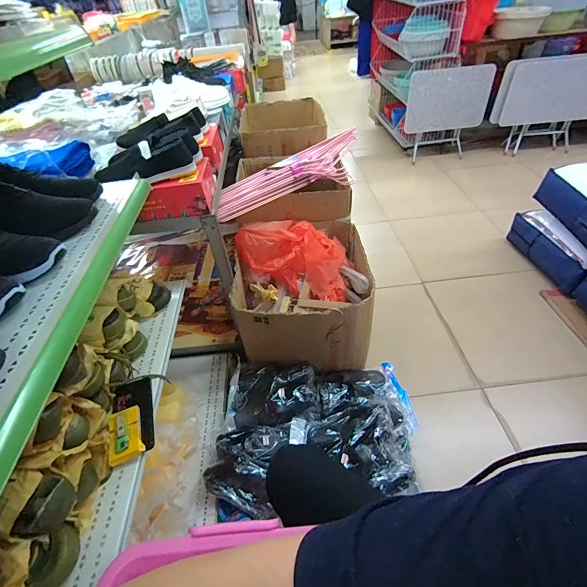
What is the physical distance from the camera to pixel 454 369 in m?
1.313

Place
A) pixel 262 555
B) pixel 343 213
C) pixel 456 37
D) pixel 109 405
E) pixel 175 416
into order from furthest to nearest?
pixel 456 37
pixel 343 213
pixel 175 416
pixel 109 405
pixel 262 555

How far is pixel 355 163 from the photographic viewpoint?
2707mm

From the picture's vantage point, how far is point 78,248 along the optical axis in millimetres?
563

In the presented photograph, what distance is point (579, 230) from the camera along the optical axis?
1387 mm

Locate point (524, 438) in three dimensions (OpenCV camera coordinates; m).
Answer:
(0.775, 0.484, 1.097)

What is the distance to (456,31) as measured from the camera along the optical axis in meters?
2.127

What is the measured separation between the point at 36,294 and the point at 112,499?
371mm

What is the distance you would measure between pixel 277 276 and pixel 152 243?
99.4cm

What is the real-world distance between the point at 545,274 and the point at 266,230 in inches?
57.18

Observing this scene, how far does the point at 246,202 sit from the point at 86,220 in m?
0.590

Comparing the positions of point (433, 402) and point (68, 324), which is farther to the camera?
point (433, 402)

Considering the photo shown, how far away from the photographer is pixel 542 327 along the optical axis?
4.837 ft

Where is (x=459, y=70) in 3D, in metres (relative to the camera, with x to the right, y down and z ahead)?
(1.114, -1.498, 2.203)

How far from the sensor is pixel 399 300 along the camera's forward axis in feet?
4.997

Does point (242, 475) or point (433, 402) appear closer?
point (242, 475)

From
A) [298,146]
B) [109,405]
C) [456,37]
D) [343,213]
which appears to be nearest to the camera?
[109,405]

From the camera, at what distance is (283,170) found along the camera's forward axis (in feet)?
3.829

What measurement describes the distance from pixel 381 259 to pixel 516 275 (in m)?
0.849

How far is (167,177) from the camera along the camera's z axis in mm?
818

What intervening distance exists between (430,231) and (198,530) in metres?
1.939

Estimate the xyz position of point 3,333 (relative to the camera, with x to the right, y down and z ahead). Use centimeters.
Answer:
(-38.8, 5.3, 43.8)

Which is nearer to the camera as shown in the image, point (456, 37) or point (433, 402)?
point (433, 402)
